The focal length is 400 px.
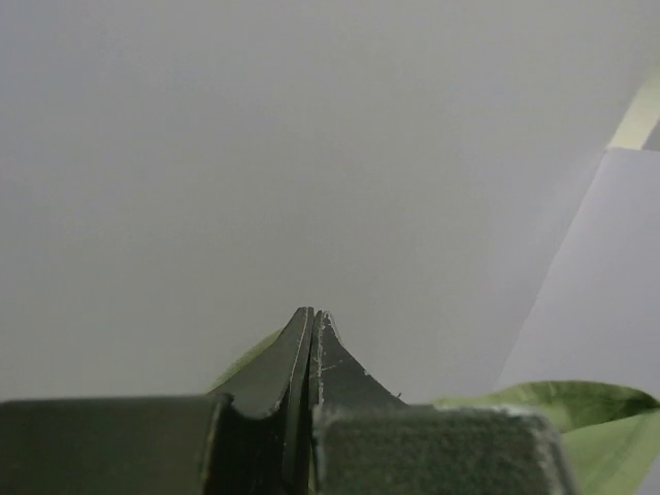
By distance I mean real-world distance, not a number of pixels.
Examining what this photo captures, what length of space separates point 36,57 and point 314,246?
0.32 meters

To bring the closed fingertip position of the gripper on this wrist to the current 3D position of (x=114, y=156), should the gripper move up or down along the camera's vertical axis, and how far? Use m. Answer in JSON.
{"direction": "up", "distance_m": 0.109}

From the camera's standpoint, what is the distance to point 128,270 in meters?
0.40

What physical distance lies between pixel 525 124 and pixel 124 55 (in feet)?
1.89

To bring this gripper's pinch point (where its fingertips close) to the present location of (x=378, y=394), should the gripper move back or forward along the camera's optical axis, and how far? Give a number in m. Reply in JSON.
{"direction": "back", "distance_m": 0.073}

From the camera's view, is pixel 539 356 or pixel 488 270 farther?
pixel 539 356

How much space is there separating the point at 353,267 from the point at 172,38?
33.9cm

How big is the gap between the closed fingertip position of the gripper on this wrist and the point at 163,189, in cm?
29.8

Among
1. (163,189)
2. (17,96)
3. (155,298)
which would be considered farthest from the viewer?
(155,298)

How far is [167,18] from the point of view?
1.104 feet

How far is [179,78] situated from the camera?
14.11 inches

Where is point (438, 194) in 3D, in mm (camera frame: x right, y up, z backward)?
(151, 84, -595)

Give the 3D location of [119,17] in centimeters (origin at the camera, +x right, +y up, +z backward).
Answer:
(-17.5, 18.8, -31.9)

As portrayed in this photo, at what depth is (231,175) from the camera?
417 millimetres

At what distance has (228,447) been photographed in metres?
0.04

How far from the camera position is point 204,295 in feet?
1.48

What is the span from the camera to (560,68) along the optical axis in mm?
636

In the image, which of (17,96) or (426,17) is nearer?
(17,96)

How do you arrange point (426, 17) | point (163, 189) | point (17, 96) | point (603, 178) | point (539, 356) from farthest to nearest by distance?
point (539, 356) → point (603, 178) → point (426, 17) → point (163, 189) → point (17, 96)

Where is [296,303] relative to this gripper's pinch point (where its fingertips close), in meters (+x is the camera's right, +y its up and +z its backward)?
(-0.044, -0.045, -0.378)

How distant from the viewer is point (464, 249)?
67.8 centimetres

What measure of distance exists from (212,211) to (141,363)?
0.19 meters

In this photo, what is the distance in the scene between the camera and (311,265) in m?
0.52

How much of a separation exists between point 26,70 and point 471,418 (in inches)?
15.57

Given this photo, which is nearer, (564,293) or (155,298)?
(155,298)

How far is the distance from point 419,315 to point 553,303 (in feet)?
1.23

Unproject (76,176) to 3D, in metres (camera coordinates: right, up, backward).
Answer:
(-0.225, 0.064, -0.344)
